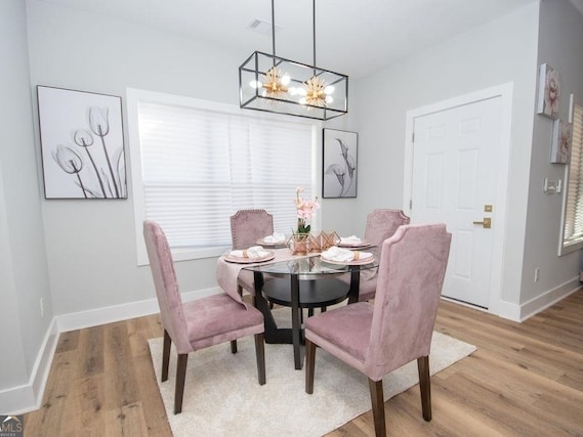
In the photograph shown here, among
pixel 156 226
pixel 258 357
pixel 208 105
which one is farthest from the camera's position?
pixel 208 105

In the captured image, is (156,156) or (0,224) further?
(156,156)

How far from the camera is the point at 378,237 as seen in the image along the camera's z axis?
2.68m

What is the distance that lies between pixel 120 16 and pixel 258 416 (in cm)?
333

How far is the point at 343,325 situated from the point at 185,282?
6.86ft

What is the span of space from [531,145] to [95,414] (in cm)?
375

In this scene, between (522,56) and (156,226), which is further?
(522,56)

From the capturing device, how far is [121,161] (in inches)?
101

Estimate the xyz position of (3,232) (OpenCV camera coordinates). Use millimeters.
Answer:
(-1497, 74, 1433)

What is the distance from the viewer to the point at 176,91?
2.82 m

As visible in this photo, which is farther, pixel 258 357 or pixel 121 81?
pixel 121 81

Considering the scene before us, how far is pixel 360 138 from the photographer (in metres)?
4.06

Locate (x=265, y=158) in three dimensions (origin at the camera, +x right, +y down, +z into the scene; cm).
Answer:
(-32, -75, 346)

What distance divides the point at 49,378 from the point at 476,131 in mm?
4070

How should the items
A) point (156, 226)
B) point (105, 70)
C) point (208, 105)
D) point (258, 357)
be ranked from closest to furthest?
point (156, 226) < point (258, 357) < point (105, 70) < point (208, 105)

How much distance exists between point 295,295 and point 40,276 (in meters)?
1.93

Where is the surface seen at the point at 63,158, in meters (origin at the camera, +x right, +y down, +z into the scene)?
(-1.92, -0.51, 2.32)

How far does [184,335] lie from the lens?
58.2 inches

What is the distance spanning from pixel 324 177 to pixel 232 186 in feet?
4.30

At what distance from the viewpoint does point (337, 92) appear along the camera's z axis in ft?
13.0

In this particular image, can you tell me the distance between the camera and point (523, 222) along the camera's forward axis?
8.52ft

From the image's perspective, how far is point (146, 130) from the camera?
274 centimetres

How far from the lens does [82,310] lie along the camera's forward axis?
2511 mm
